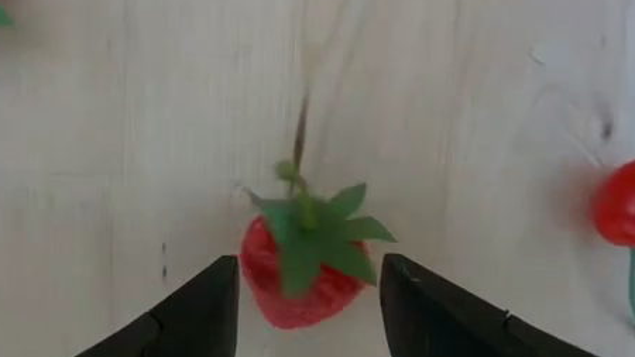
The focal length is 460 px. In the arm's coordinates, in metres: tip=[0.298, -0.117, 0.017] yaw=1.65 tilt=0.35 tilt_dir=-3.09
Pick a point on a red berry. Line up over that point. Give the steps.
Red berry: pixel (288, 312)
Going straight down, the gripper lands at: (298, 276)
Error right in the picture ≈ -0.003 m
Error up in the picture ≈ -0.008 m
Picture right, in the arm's axes = (cos(yaw), sin(yaw)) = (cos(1.65), sin(1.65)) = (-0.079, 0.997)
Picture up, in the arm's axes = (-sin(yaw), cos(yaw)) = (-0.997, -0.079)
Move = error right × picture right + error up × picture up = -0.003 × (-0.079, 0.997) + (-0.008) × (-0.997, -0.079) = (0.008, -0.002) m
New position = tip + move = (0.298, -0.117) + (0.008, -0.002) = (0.306, -0.119) m
Length of the move = √(0.008² + (-0.002)²) = 0.008 m
Already lined up (within 0.02 m)? 0.008 < 0.02, so yes
